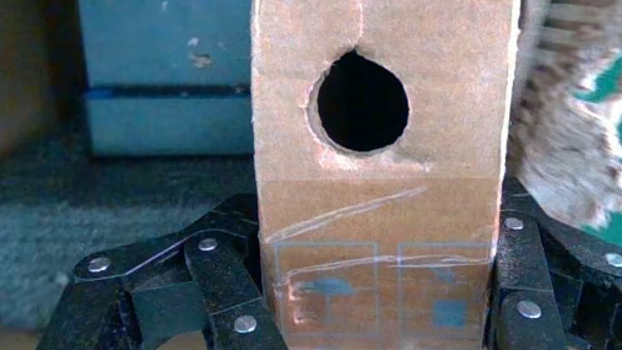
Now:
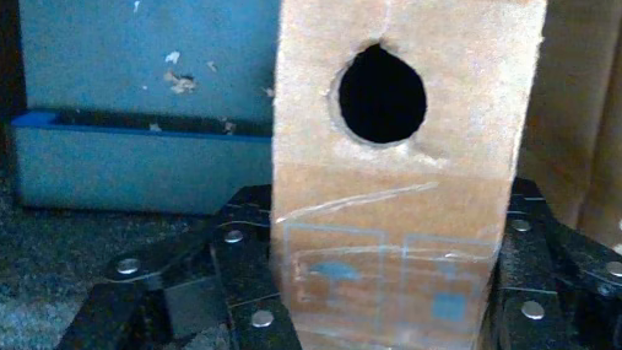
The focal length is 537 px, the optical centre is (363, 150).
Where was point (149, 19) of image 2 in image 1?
[173, 14]
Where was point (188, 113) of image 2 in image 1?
[208, 82]
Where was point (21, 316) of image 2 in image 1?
[106, 216]
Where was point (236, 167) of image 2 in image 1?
[243, 118]
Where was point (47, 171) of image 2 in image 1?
[109, 131]
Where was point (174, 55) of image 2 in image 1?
[194, 40]
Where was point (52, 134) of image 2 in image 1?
[110, 105]
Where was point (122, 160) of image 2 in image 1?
[161, 117]
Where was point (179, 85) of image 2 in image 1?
[200, 62]
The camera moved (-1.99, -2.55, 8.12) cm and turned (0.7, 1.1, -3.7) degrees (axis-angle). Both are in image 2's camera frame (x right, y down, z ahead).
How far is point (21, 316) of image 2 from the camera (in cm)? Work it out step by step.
Same point in image 1: (106, 216)
Lens distortion: small
Corrected for the turn = (106, 216) rotated by (-0.7, -1.1, 3.7) degrees = (89, 206)
Parallax in y = 206 − 316 = -110 px
Pixels from centre = 206 − 150 = 56 px
Depth = (focal length × move down − pixels from centre × move ahead) / parallax = (537 × (-2.55) − 56 × 8.12) / (-110) = (-1369.35 − 454.72) / (-110) = -1824.07 / (-110) = 16.6 cm
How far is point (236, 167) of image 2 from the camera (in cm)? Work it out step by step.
Same point in image 1: (243, 118)
Lens distortion: small
Corrected for the turn = (243, 118) rotated by (-0.7, -1.1, 3.7) degrees = (234, 116)
Parallax in y = 116 − 167 = -51 px
Pixels from centre = 116 − 150 = -34 px
Depth = (focal length × move down − pixels from centre × move ahead) / parallax = (537 × (-2.55) − (-34) × 8.12) / (-51) = (-1369.35 − (-276.08)) / (-51) = -1093.27 / (-51) = 21.4 cm
